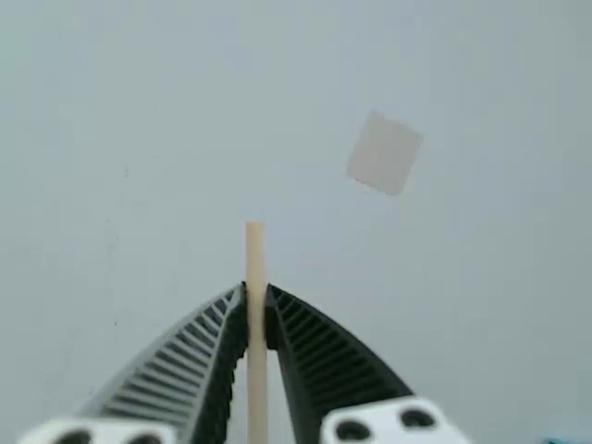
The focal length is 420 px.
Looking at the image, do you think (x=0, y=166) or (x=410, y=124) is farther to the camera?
(x=410, y=124)

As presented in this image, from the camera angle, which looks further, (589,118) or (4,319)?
(589,118)

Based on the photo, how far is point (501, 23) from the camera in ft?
1.117

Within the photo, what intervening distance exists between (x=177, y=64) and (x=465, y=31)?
0.228m

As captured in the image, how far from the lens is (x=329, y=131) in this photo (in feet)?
1.010

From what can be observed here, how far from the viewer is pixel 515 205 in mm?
355

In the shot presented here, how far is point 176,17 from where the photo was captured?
0.274 meters

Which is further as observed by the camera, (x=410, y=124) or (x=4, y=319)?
(x=410, y=124)

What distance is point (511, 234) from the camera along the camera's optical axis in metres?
0.354

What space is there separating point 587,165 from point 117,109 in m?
0.390

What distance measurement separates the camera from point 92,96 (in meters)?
0.259

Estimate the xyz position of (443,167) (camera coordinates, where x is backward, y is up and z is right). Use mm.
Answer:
(-334, 45, 118)

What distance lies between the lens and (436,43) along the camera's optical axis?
0.330 meters

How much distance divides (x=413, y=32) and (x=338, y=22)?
2.46 inches

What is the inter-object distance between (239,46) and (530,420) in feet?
1.269

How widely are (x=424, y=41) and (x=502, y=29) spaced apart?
0.237 feet

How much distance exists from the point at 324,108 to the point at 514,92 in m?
0.171

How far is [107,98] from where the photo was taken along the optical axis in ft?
0.858

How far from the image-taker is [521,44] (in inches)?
13.83

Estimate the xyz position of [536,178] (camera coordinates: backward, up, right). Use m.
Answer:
(-0.359, 0.039, 0.206)

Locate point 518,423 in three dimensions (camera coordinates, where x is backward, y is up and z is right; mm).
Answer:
(-360, -171, 192)
